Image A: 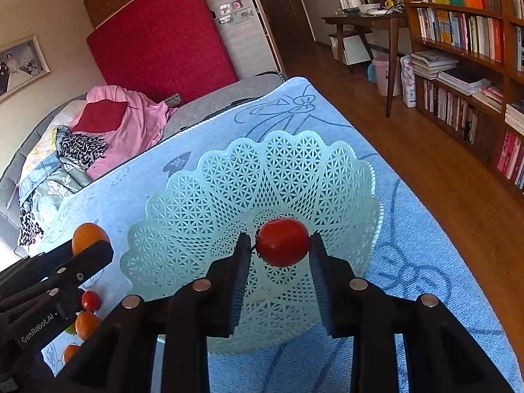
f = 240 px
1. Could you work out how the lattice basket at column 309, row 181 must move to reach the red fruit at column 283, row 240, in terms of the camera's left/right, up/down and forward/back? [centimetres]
Left: 2.8 cm, down: 2.9 cm and back: 11.7 cm.
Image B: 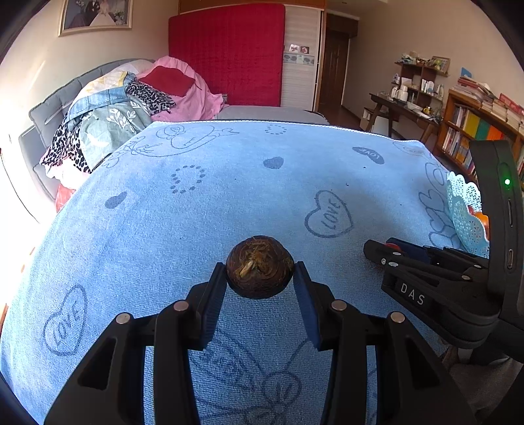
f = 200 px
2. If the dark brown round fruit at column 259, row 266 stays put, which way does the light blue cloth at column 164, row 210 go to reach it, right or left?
Right.
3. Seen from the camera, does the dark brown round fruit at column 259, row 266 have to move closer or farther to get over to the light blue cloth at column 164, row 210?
Farther.
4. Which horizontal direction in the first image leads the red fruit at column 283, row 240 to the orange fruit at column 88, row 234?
Left.
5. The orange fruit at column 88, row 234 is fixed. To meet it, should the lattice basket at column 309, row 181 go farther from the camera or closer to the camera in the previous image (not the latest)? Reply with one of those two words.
Closer.
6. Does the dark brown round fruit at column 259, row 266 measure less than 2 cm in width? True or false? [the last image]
False.
